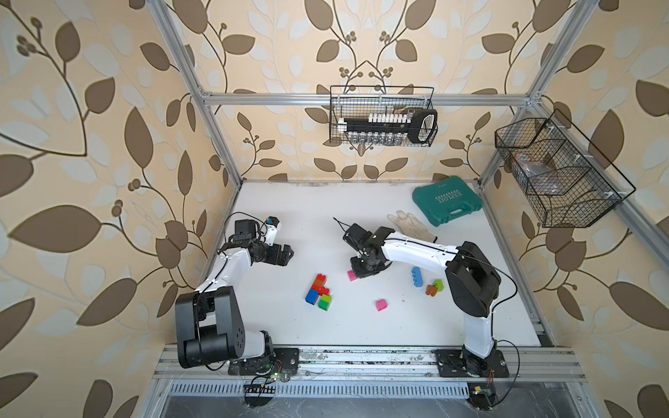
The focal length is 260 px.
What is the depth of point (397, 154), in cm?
113.9
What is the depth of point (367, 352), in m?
0.783
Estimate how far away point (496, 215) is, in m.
1.163
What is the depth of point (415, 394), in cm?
71.3
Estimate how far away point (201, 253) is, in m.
0.982
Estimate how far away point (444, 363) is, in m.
0.748
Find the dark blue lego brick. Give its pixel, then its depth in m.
(312, 296), 0.879 m
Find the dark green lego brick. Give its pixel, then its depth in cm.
(323, 304), 84.5 cm
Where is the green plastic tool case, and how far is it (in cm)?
(441, 200), 109.0 cm
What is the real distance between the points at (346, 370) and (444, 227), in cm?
64.7
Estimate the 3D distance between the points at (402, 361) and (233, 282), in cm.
56.1
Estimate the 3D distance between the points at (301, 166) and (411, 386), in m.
0.930
